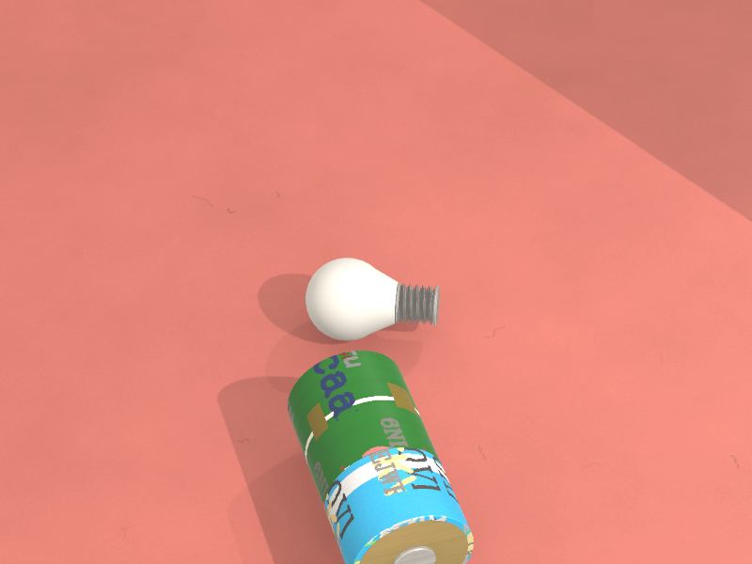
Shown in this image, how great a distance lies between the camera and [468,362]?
60.6 centimetres

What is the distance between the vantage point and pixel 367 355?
1.850 ft

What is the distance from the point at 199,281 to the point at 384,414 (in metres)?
0.11

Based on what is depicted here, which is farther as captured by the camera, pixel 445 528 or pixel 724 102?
pixel 724 102

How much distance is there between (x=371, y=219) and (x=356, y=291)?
58mm

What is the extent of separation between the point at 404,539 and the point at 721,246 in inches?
6.61

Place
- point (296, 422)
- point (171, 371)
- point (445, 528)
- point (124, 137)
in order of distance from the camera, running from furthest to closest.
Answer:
point (124, 137), point (171, 371), point (296, 422), point (445, 528)

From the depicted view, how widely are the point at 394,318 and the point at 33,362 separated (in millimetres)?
106

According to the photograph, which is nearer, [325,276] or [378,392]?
[378,392]

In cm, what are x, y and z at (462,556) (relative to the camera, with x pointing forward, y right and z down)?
(53.9, 2.2, 7.1)

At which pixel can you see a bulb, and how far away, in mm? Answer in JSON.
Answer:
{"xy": [364, 300], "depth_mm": 597}

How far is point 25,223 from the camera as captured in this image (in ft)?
2.13

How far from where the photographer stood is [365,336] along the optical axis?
0.60 m

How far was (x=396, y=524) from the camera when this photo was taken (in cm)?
52.2

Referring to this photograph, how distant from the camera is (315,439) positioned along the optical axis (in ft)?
1.81

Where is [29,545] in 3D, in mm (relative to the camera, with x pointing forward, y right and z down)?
(559, -93, 71)

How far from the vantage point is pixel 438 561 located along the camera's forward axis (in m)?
0.54

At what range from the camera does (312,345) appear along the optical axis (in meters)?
0.61
